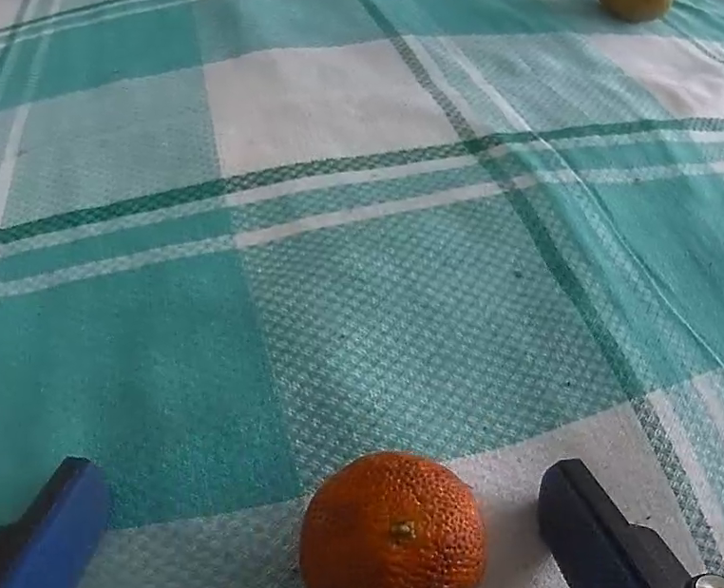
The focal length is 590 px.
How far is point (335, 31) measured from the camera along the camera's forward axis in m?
0.234

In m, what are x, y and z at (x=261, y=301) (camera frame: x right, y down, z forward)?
(-0.025, 0.002, 0.143)

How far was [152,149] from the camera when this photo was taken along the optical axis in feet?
0.593

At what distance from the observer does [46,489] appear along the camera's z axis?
0.297 feet

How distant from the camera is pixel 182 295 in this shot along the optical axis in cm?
14.3

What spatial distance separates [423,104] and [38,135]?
141 millimetres

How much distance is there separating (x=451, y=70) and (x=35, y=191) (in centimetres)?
15.9

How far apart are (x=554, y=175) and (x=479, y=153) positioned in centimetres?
2.5

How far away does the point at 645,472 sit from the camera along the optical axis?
0.117 m

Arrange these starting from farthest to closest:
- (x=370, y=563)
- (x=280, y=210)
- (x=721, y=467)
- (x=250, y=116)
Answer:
1. (x=250, y=116)
2. (x=280, y=210)
3. (x=721, y=467)
4. (x=370, y=563)

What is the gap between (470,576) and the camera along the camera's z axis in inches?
3.41

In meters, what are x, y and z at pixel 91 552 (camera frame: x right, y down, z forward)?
(-0.053, 0.051, 0.099)

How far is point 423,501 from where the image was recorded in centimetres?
8.9

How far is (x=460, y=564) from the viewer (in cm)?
8.6

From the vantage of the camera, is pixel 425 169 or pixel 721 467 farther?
pixel 425 169

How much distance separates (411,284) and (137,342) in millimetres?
70

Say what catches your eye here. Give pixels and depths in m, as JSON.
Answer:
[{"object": "checked tabletop", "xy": [327, 154], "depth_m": 0.180}]
